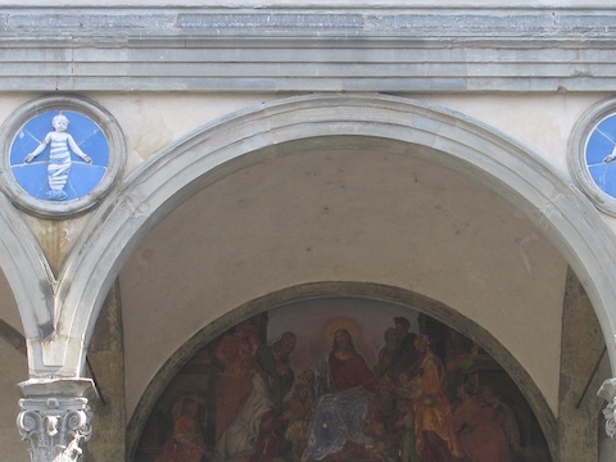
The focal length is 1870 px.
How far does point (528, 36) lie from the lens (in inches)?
495

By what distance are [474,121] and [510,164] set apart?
38 centimetres

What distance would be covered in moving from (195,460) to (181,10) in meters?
4.03

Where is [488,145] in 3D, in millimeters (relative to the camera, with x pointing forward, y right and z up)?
(12414, 1197, 567)

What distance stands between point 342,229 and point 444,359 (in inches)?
58.3

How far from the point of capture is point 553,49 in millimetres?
12563

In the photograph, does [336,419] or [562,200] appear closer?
[562,200]

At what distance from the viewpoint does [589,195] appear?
12.3 m

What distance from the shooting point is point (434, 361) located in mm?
15278

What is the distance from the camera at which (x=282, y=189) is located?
14.1 metres

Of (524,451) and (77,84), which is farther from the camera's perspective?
(524,451)

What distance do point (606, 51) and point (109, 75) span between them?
3.34 m

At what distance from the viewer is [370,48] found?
12588mm

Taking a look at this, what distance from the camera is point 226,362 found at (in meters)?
15.3

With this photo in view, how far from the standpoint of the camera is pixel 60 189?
12358 mm

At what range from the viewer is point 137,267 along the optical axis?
14.5 metres

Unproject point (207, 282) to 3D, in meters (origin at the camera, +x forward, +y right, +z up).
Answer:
(14.96, -0.80, -0.41)

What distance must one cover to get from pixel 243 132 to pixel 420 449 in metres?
3.75

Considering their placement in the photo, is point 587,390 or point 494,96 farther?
point 587,390

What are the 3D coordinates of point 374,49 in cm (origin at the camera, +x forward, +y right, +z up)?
(1259, 44, 122)

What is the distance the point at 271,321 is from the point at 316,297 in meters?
0.42
